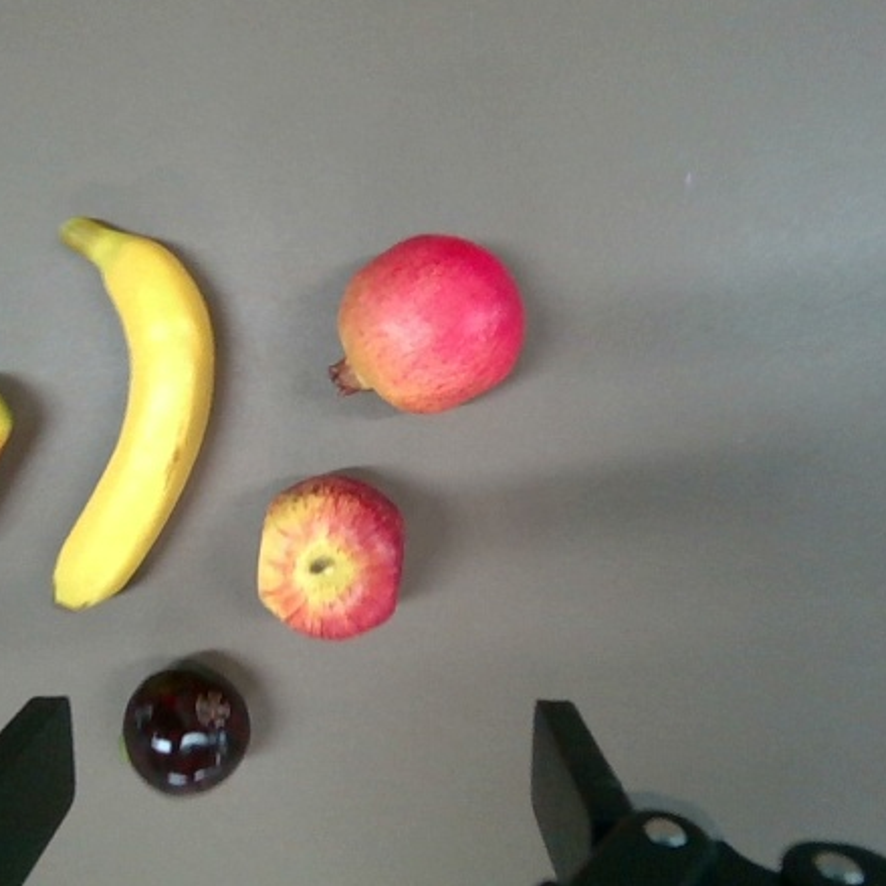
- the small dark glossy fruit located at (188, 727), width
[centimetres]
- Best guess: 5.8 centimetres.
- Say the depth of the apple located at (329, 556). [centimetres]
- 33.2 centimetres.
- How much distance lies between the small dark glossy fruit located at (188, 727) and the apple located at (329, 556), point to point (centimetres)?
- I get 11.1 centimetres.
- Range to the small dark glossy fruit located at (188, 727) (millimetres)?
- The depth is 361 millimetres.
